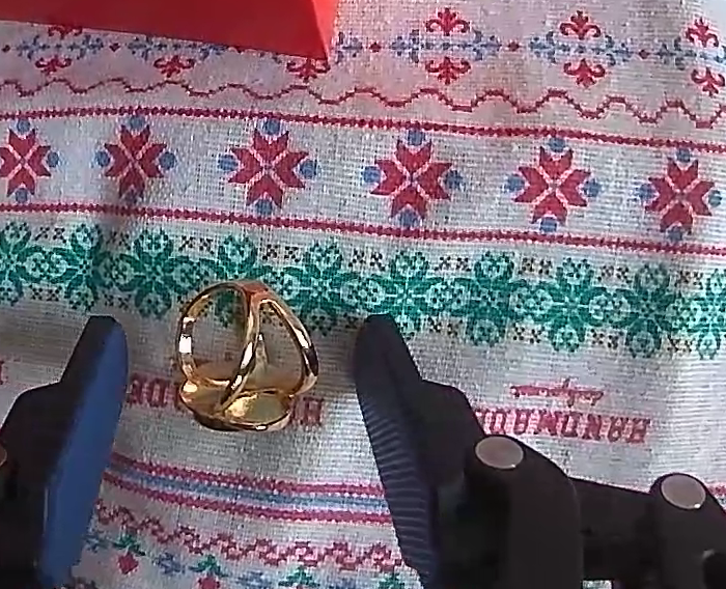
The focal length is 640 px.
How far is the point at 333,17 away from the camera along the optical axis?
5.20 inches

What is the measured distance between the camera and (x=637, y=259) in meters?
0.137

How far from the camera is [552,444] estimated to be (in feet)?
0.461

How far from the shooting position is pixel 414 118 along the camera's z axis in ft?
0.450

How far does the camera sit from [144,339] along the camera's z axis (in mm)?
139

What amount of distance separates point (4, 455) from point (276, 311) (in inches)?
2.73

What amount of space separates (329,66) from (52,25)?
0.245 feet

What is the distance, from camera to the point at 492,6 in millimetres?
139

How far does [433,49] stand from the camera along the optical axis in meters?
0.140

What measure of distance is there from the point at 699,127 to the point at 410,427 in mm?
100

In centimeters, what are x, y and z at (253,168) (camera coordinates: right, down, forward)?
(-2.4, -2.8, 13.7)

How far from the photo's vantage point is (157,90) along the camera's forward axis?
0.448 feet

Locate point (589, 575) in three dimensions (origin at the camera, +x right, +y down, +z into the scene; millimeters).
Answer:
(32, 39, 78)

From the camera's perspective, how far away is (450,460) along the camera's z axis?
87 mm

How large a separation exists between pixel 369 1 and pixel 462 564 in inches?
4.83

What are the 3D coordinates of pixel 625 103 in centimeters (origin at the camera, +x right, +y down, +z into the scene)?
(6.3, -4.1, 13.5)

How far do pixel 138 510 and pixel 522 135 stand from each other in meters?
0.123
